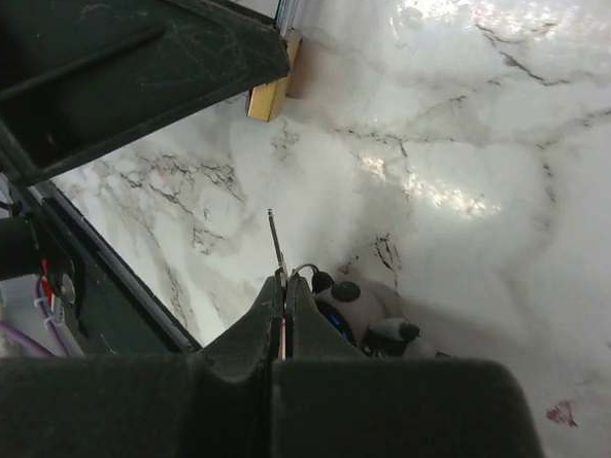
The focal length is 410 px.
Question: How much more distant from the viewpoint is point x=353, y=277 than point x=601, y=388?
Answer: It's 49 millimeters deeper.

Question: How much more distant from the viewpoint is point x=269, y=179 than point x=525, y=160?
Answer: It's 69 millimeters deeper.

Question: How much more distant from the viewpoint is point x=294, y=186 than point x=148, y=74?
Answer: It's 48 millimeters deeper.

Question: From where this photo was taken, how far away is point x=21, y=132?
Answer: 112 millimeters from the camera.

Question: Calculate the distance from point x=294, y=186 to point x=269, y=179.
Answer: roughly 15 millimeters

